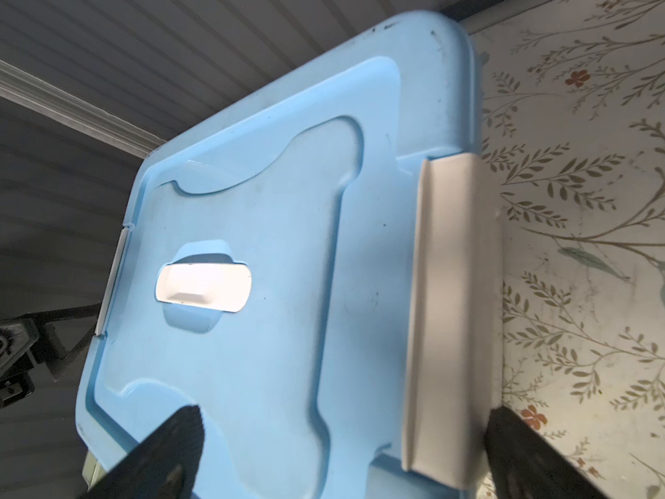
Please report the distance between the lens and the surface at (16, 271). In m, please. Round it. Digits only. 0.62
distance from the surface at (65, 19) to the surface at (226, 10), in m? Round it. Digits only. 0.26
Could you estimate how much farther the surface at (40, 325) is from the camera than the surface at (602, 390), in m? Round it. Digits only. 0.11
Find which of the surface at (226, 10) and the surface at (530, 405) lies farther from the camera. surface at (226, 10)
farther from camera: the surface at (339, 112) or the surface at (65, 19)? surface at (65, 19)
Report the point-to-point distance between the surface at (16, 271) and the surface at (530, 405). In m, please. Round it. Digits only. 0.84
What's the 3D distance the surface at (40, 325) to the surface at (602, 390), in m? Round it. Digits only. 0.46
